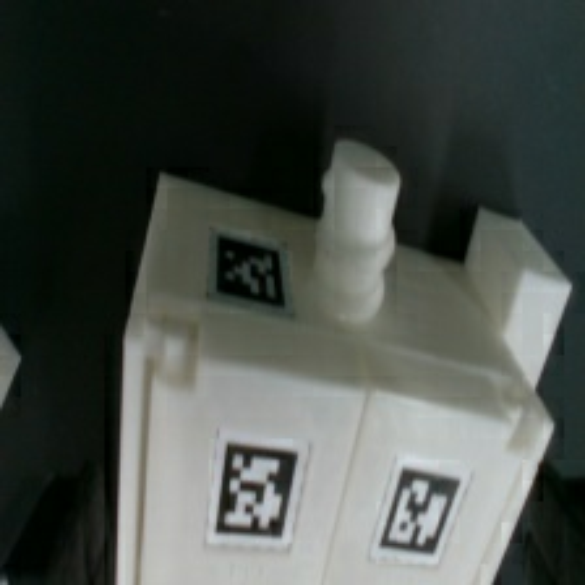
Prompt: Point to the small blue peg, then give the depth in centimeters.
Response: There isn't a small blue peg in this view.

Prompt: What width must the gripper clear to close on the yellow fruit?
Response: I don't see any yellow fruit in this image.

Prompt: At which pixel can you see a short white peg, and how far away, in centimeters?
Response: <359, 223>, 11.8 cm

